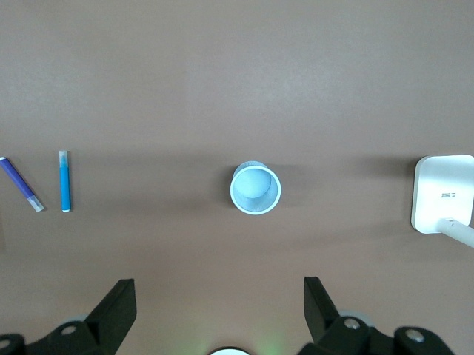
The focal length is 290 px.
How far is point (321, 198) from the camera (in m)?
0.614
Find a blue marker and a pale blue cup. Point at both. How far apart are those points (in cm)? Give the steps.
Blue marker: at (63, 153), depth ≈ 58.9 cm
Pale blue cup: at (255, 186), depth ≈ 59.6 cm
Gap across the image ≈ 40.5 cm
Depth gap = 59.6 - 58.9 = 0.7 cm
Total distance = sqrt(gap across the image^2 + depth gap^2) = sqrt(40.5^2 + 0.7^2) = 40.5 cm
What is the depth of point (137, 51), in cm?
54.9
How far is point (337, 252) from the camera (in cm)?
64.1
